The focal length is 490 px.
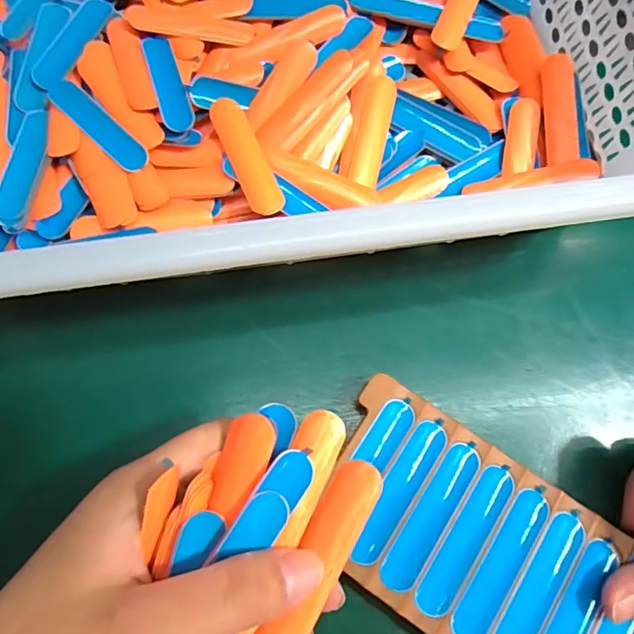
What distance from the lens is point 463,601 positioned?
189mm

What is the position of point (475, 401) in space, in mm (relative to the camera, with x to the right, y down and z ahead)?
(73, 39, 227)

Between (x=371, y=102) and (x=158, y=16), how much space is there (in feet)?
0.397

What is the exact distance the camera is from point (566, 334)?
23.3 centimetres

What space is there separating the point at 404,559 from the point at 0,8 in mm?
334

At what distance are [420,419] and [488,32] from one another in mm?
209

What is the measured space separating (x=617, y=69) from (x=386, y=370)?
176mm

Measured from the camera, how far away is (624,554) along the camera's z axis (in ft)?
0.639

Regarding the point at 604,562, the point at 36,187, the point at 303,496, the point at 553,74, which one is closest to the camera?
the point at 303,496

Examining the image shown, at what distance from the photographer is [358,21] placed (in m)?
0.258

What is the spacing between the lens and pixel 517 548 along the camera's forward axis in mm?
195

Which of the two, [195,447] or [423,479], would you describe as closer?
[195,447]

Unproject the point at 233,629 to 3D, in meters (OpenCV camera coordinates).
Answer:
(-0.022, 0.083, 0.131)

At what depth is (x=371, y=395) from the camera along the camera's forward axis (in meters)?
0.211

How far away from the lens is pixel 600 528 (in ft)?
0.647

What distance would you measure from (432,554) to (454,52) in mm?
242

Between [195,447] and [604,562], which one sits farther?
[604,562]

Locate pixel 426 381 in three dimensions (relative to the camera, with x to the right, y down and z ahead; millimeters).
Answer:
(51, 30, 229)

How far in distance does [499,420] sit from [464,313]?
2.03 inches

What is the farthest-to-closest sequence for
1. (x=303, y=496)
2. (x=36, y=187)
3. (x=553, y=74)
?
1. (x=553, y=74)
2. (x=36, y=187)
3. (x=303, y=496)

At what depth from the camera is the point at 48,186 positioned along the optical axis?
8.95 inches

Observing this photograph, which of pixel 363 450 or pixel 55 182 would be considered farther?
pixel 55 182

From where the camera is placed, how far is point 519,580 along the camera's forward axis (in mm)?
192
